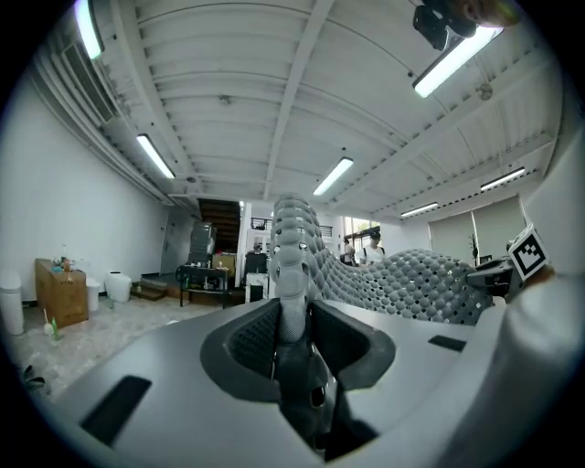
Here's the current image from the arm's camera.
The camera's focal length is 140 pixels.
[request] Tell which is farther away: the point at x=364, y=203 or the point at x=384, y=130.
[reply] The point at x=364, y=203 is more distant.
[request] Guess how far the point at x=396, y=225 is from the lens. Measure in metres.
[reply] The point at x=396, y=225 sits about 4.94 m away.
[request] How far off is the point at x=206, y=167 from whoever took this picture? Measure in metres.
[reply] It's roughly 2.37 m from the lens.
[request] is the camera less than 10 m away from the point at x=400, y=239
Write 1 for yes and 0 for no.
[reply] 1
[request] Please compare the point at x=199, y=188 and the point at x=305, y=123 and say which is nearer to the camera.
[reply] Looks like the point at x=305, y=123.
